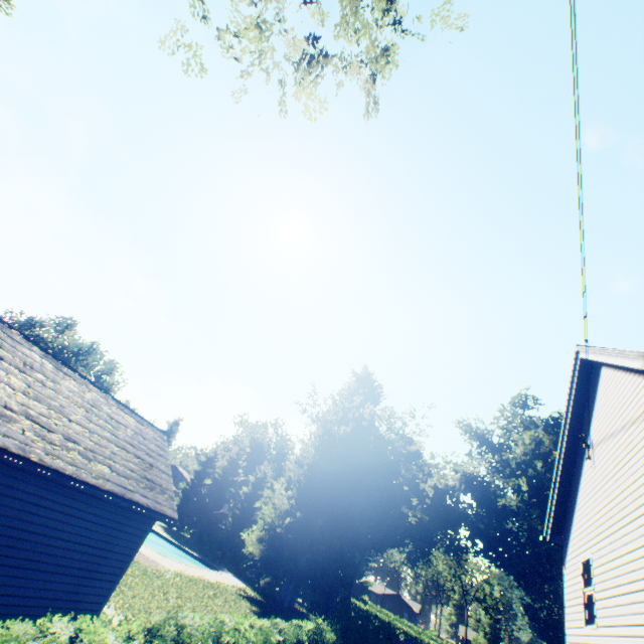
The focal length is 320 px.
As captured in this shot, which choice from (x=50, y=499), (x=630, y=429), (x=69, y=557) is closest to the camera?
(x=630, y=429)

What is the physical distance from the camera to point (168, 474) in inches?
467

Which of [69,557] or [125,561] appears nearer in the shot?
[69,557]

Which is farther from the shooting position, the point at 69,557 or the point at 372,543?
the point at 372,543

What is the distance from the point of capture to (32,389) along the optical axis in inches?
322

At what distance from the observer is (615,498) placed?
742cm

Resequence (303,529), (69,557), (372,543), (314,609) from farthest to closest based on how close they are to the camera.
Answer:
(372,543) > (314,609) > (303,529) > (69,557)

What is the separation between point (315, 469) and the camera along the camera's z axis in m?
31.8

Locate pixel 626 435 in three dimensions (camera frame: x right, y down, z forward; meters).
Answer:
(6.84, 2.54, 7.24)

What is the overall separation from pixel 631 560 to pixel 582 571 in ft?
11.5

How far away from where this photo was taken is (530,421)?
44.8 metres

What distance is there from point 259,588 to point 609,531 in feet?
119

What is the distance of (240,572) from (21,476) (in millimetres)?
39959

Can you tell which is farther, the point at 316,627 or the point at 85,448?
the point at 316,627

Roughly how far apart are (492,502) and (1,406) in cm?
5253

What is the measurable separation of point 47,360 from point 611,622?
602 inches

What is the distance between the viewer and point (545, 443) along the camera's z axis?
124 ft

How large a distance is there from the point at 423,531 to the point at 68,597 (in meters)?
57.6

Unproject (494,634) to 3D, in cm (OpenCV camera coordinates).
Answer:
(3591, 6501, 6700)

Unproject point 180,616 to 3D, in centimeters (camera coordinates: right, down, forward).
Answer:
(-352, 733, 802)

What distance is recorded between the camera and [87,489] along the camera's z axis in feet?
26.3

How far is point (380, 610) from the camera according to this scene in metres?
75.2

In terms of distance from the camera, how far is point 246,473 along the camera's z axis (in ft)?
221
